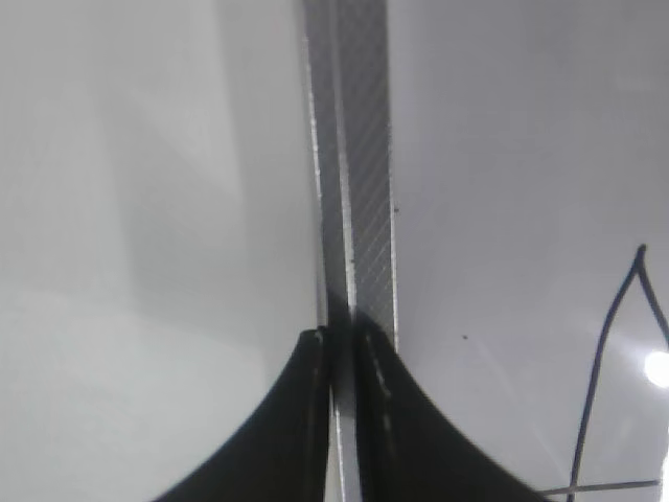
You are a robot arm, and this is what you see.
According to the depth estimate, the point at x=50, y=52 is 135 mm from the camera.
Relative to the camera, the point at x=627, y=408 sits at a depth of 182 mm.
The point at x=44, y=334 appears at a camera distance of 158 mm.
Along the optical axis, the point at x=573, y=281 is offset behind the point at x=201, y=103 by 22 mm.
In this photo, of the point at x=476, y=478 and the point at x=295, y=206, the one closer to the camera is the point at x=476, y=478.
